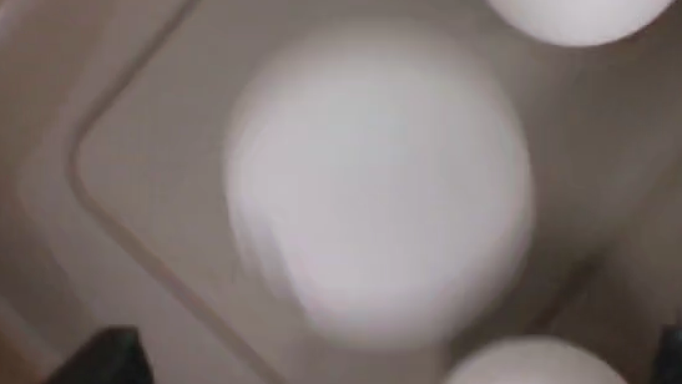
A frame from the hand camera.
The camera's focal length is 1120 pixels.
Query: What depth would a depth sensor at the camera report for point [112, 23]?
Result: 25.0 cm.
Query: What depth would a depth sensor at the camera report for point [450, 57]?
Result: 23.1 cm.
Query: What depth would a depth sensor at the camera report for point [496, 155]?
Result: 22.1 cm.
Query: What depth would a depth sensor at the camera report for point [657, 258]?
Result: 22.0 cm.
Query: What depth would a depth sensor at the camera report for point [222, 101]?
Result: 24.3 cm.
Query: What depth would a depth sensor at the camera report for point [116, 307]?
Result: 24.6 cm.
Query: Let me know the depth of point [479, 314].
Result: 22.7 cm.
Query: Give me the direct distance from point [657, 258] to point [222, 101].
Result: 9.6 cm.
